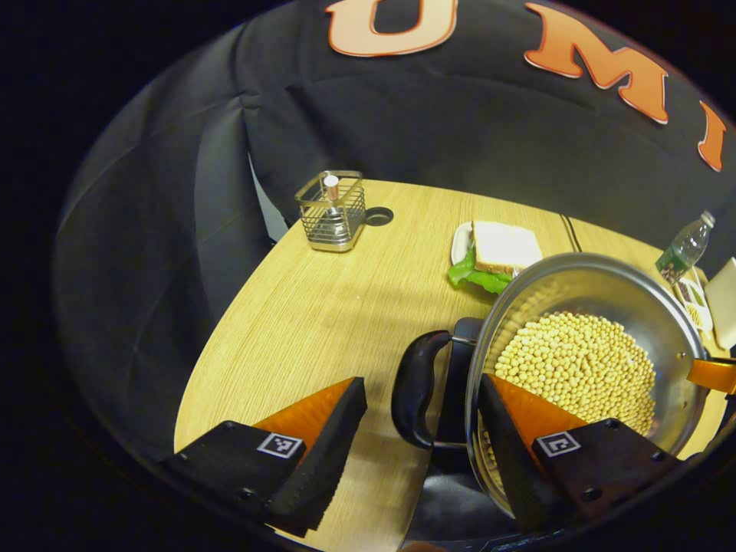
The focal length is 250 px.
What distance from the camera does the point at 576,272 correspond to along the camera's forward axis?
147 millimetres

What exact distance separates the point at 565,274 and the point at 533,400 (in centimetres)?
12.8

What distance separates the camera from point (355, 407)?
0.116m

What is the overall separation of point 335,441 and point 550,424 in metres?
0.092

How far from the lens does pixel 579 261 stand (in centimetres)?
14.3

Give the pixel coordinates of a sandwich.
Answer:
(501, 250)

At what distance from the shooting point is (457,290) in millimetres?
290

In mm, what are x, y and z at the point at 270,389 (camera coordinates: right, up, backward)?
(-118, -141, -233)

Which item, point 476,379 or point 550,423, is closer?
point 550,423

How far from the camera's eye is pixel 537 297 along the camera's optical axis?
16.1cm

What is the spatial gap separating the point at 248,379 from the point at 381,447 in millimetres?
174

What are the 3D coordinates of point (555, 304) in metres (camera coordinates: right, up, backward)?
(0.166, -0.030, -0.168)

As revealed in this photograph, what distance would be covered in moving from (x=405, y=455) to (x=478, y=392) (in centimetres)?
13.7

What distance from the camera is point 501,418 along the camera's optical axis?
8.0cm

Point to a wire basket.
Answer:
(331, 210)

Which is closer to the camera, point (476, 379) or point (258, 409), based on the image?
point (476, 379)

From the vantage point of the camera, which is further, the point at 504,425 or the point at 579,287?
the point at 579,287

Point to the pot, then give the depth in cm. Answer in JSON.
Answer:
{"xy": [601, 307], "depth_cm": 15.4}

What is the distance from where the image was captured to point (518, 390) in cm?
9.7

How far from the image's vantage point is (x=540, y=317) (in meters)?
0.172
